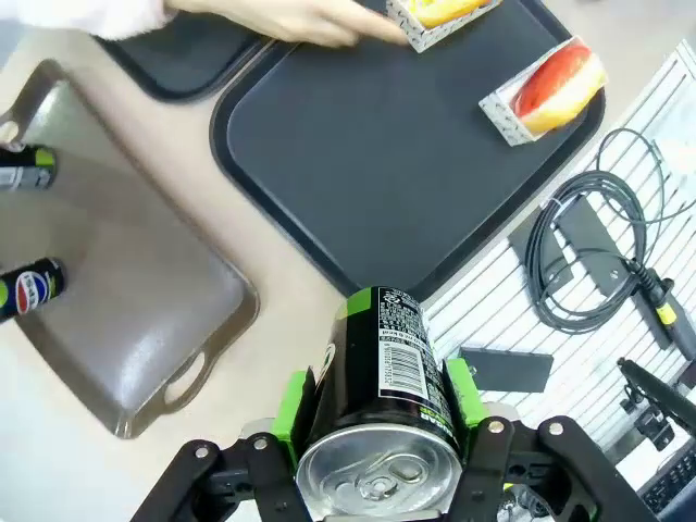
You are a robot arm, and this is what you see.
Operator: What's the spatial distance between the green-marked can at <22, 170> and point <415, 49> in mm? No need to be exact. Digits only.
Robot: 408
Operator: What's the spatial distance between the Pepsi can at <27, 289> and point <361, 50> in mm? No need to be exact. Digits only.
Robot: 407
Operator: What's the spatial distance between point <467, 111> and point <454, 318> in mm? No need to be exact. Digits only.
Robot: 310
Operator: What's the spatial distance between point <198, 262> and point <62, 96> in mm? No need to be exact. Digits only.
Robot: 261
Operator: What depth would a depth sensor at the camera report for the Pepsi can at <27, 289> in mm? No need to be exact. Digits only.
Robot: 309
